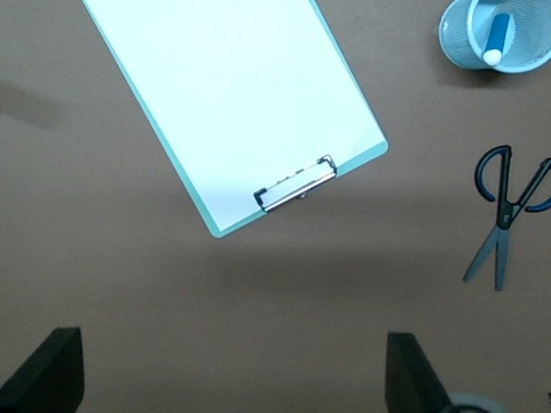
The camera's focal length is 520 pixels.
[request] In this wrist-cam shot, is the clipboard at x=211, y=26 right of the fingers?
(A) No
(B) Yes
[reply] (A) No
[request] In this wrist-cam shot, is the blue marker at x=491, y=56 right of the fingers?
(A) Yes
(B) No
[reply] (A) Yes
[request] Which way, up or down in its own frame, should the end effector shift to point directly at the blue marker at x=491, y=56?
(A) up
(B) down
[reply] (A) up
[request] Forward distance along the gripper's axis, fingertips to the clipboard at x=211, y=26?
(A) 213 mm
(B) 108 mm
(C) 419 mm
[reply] (C) 419 mm
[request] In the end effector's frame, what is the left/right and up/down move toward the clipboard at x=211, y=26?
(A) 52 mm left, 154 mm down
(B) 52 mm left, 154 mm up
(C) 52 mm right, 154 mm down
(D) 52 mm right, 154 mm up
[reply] (B) 52 mm left, 154 mm up
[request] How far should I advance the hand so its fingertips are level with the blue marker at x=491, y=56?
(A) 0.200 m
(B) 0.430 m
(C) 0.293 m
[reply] (C) 0.293 m
